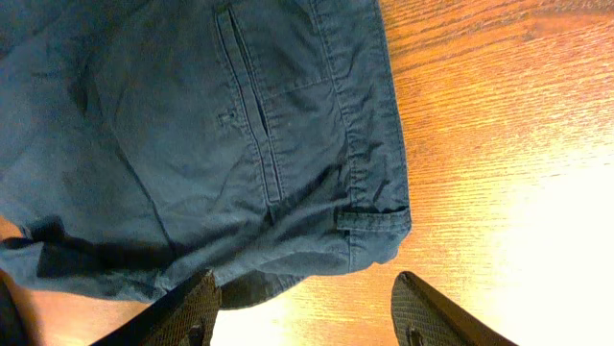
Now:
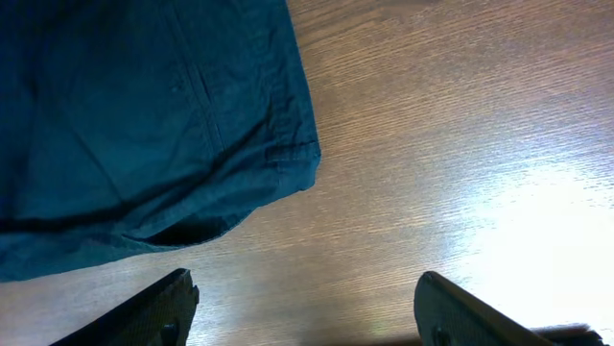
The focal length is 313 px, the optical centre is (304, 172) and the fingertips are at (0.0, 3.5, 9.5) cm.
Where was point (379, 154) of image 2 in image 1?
[491, 232]
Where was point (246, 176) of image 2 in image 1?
[307, 242]
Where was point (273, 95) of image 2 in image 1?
[350, 135]
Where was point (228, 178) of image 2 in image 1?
[285, 242]
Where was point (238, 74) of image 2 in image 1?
[304, 103]
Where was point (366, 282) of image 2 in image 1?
out of view
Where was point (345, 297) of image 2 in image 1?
out of view
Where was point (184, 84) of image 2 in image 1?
[237, 111]
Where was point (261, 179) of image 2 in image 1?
[326, 248]
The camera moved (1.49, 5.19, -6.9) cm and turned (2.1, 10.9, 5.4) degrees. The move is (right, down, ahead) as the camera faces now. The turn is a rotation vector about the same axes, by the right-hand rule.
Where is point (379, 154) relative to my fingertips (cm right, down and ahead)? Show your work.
Match in image 1: (491, 232)
Lens distortion: small
Without the rotation = (491, 232) rotated by (-2.1, -10.9, -5.4) degrees = (423, 224)
Shift in y = 224 - 154 = 70 px
Pixels from centre = 224 - 172 = 52 px
Depth = (focal length · move down - pixels from centre · move ahead) / shift = (313 · 5.19 - 52 · (-6.9)) / 70 = (1624.47 - (-358.8)) / 70 = 1983.27 / 70 = 28.3 cm
Right of the camera = (x - centre x) · depth / focal length = (379 - 304) · 28.3 / 313 = 6.8 cm
Down from the camera = (y - centre y) · depth / focal length = (154 - 172) · 28.3 / 313 = -1.6 cm
Offset = (right, down, depth) - fingertips = (6.8, -1.6, 28.3) - (0.0, 3.5, 9.5) = (6.8, -5.1, 18.8) cm
If I closed now, would that point be between the fingertips? no
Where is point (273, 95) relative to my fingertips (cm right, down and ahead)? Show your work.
Match in image 1: (350, 135)
Lens distortion: small
Without the rotation = (350, 135) rotated by (-2.1, -10.9, -5.4) degrees = (287, 146)
Shift in y = 146 - 95 = 51 px
Pixels from centre = 146 - 172 = -26 px
Depth = (focal length · move down - pixels from centre · move ahead) / shift = (313 · 5.19 - (-26) · (-6.9)) / 51 = (1624.47 - 179.4) / 51 = 1445.07 / 51 = 28.3 cm
Right of the camera = (x - centre x) · depth / focal length = (273 - 304) · 28.3 / 313 = -2.8 cm
Down from the camera = (y - centre y) · depth / focal length = (95 - 172) · 28.3 / 313 = -7.0 cm
Offset = (right, down, depth) - fingertips = (-2.8, -7.0, 28.3) - (0.0, 3.5, 9.5) = (-2.8, -10.5, 18.8) cm
If I closed now, would that point be between the fingertips? no
